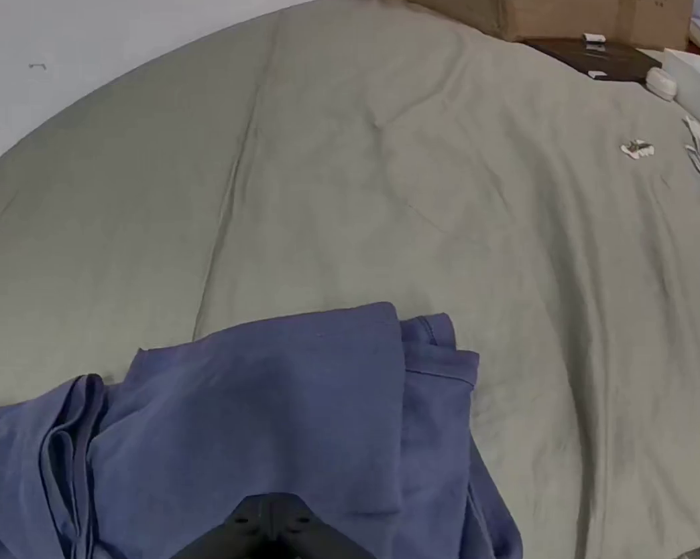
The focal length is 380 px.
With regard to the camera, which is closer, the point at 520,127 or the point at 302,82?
the point at 520,127

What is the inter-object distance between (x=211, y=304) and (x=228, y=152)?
201mm

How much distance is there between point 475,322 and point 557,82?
0.376 meters

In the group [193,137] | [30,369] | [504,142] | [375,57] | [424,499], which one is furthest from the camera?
[375,57]

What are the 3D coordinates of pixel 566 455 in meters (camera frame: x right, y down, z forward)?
(0.113, 0.081, 0.162)

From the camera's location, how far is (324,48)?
54.9 cm

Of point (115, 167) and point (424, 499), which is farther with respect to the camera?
point (115, 167)

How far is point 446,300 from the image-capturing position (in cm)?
22.7

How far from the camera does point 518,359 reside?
198 millimetres

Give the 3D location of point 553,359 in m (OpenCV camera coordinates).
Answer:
(0.115, 0.039, 0.195)

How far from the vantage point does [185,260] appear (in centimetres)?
28.5

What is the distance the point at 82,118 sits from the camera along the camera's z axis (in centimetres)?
67.1

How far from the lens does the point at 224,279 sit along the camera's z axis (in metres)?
0.264

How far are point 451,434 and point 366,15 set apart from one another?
2.574 feet

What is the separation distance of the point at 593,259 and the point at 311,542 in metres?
0.250

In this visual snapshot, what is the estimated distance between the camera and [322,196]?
12.00 inches

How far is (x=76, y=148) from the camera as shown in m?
0.537

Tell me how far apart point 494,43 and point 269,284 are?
1.702 ft

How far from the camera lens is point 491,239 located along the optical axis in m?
0.253

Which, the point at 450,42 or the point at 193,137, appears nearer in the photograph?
the point at 193,137

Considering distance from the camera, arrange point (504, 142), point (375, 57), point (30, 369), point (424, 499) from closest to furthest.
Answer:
point (424, 499)
point (30, 369)
point (504, 142)
point (375, 57)

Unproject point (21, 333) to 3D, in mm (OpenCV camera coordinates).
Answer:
(-317, 42, 273)

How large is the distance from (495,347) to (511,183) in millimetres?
147
